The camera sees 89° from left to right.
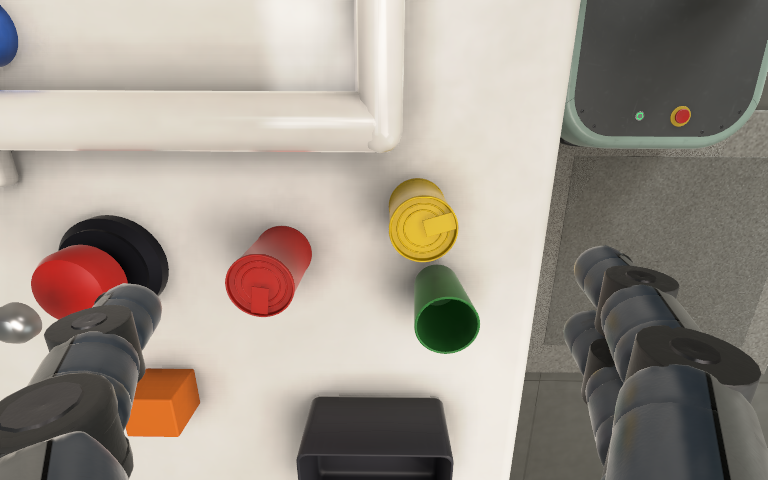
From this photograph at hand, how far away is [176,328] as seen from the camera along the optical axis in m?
0.42

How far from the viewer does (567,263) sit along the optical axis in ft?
4.42

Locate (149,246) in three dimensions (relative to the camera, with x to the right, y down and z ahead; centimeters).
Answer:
(-22.4, 0.6, 37.1)

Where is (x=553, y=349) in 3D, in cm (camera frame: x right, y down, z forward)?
(64.1, 41.4, 146.9)

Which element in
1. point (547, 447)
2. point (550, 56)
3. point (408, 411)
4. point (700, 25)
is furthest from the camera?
point (547, 447)

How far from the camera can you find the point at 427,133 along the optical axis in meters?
0.35

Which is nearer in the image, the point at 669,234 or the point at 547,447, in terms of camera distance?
the point at 669,234

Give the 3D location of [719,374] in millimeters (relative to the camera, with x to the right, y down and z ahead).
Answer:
(54, 22, 62)

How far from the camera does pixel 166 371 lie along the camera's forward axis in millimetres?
427

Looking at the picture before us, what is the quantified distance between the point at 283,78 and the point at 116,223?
8.60 inches

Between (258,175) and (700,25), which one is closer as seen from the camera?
(258,175)

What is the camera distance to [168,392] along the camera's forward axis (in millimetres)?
396

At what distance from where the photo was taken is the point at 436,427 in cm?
39.8

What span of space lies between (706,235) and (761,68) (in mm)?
590

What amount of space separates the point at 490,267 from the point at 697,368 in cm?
33.0

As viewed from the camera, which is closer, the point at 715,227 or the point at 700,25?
the point at 700,25

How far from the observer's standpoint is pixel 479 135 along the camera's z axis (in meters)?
0.35

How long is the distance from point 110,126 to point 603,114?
1019 millimetres

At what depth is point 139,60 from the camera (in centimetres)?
28.4

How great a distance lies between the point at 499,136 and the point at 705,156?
1.28 m

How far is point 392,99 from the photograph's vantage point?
0.806ft

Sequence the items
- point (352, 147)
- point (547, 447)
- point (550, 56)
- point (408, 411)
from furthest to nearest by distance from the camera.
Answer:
point (547, 447) > point (408, 411) > point (550, 56) > point (352, 147)

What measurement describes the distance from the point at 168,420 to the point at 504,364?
355 mm
